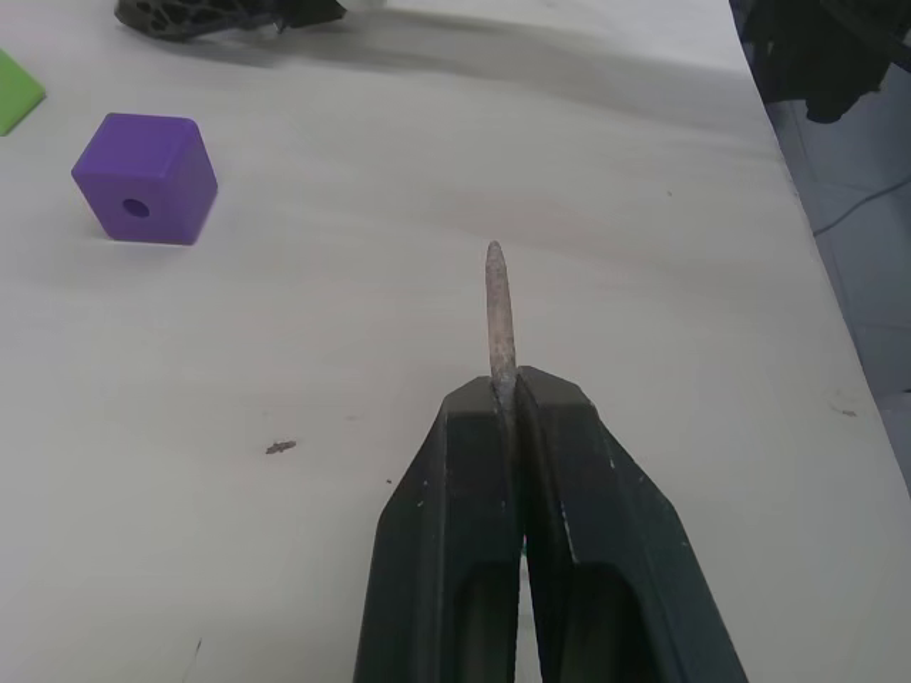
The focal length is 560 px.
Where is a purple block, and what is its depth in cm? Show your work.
Position in the image: (144, 174)
Opposite edges: (141, 241), (149, 115)
Size in pixels = √((149 - 141)² + (241 - 115)²) = 126 px
Actual size ≈ 3.9 cm
Depth = focal length × actual size / size in pixels = 560 × 3.9 / 126 = 17.3 cm
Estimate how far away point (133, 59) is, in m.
0.249
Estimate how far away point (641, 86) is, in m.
0.263
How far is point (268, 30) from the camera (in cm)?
26.0
